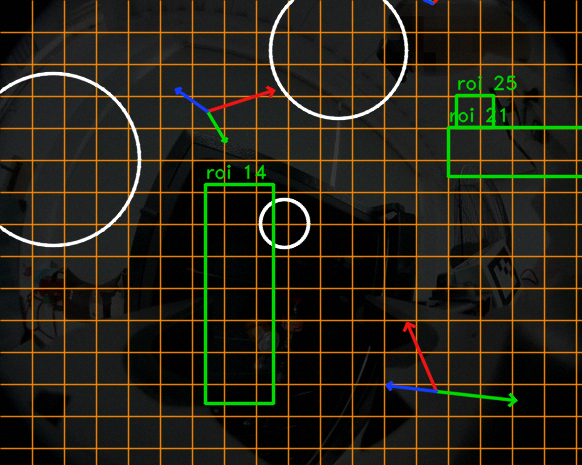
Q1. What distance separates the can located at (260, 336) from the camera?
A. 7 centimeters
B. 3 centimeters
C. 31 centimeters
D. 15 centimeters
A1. C

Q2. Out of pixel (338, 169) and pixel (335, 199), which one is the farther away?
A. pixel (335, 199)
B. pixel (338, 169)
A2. B

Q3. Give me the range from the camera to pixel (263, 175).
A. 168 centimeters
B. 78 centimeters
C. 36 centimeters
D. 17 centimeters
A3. D

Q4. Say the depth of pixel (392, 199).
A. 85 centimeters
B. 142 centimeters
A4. B

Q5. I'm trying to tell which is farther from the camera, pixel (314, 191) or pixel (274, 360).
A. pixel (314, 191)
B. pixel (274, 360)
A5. B

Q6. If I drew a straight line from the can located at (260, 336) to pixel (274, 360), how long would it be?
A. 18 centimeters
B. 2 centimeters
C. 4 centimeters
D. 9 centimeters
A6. D

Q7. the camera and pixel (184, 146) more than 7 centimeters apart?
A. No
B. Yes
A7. B

